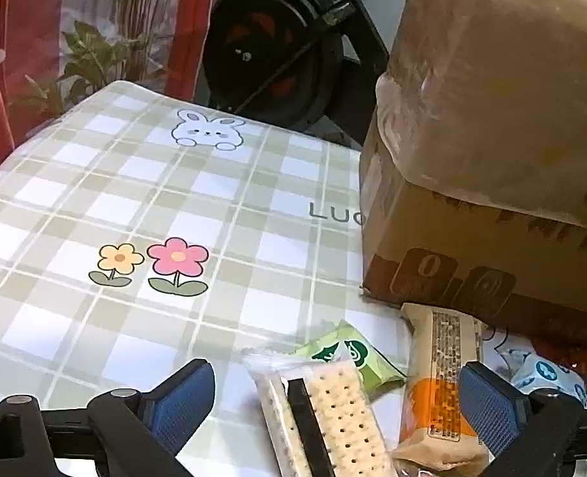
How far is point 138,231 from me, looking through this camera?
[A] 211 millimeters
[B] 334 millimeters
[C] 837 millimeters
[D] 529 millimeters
[B]
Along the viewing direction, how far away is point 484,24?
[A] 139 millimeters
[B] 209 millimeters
[B]
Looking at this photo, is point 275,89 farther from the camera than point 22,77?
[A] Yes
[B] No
[A]
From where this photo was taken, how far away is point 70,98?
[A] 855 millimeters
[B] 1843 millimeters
[A]
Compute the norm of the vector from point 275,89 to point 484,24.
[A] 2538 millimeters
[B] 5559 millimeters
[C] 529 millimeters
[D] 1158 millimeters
[D]
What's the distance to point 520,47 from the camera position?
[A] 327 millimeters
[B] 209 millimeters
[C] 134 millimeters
[B]
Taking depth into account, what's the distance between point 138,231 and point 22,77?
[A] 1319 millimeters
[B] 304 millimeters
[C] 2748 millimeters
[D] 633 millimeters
[D]
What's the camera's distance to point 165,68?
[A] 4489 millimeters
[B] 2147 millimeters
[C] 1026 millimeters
[C]
